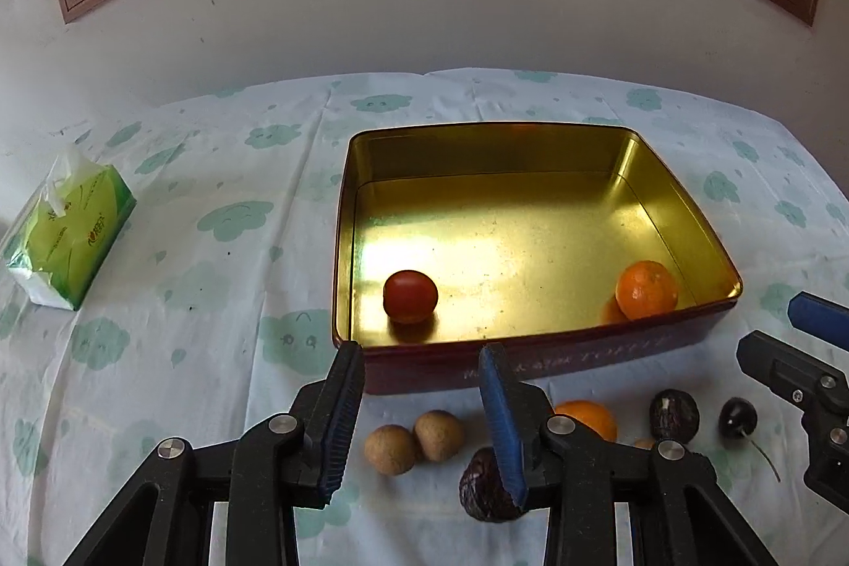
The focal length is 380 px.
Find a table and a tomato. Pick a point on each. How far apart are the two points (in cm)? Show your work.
Table: at (169, 267), depth ≈ 25.3 cm
Tomato: at (410, 295), depth ≈ 20.4 cm
Difference in the image plane ≈ 19.3 cm
Depth difference = 25.3 - 20.4 = 4.9 cm
Total distance = √(difference in the image plane² + depth difference²) = √(19.3² + 4.9²) = 19.9 cm
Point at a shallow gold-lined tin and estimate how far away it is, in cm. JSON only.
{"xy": [690, 205], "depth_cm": 21.6}
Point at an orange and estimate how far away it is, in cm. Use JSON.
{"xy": [646, 289], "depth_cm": 19.4}
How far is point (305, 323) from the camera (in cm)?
22.2
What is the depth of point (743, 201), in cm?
29.1
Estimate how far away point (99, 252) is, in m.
0.249
